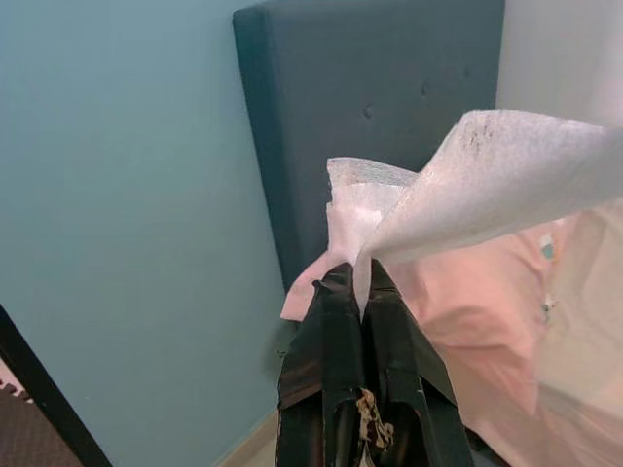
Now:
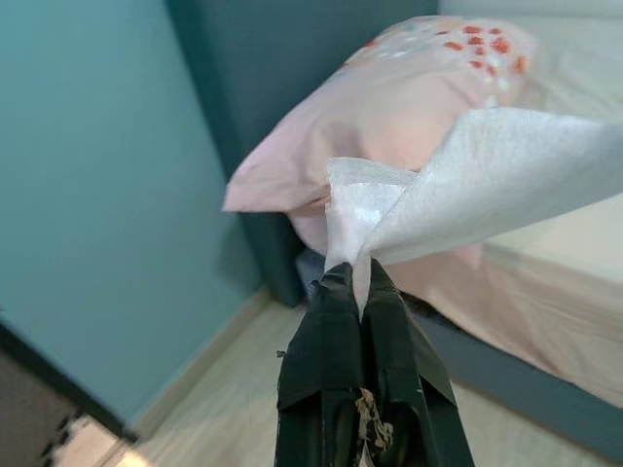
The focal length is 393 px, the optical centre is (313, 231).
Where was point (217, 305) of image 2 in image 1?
[254, 402]
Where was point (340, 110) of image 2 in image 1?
hidden
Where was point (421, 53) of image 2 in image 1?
hidden
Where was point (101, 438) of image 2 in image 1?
out of view
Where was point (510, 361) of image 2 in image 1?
out of view
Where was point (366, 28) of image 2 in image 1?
[420, 149]
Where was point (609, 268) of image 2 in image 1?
out of view
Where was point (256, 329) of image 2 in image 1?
hidden
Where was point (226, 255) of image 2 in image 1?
[269, 352]
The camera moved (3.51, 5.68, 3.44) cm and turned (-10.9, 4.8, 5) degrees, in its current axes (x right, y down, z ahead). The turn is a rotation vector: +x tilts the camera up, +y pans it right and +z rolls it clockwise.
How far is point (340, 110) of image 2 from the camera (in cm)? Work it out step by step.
Same point in image 1: hidden, so can't triangulate
Depth ≈ 53.6 cm
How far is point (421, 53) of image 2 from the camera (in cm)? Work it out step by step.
Same point in image 1: hidden, so can't triangulate
Depth ≈ 59.8 cm
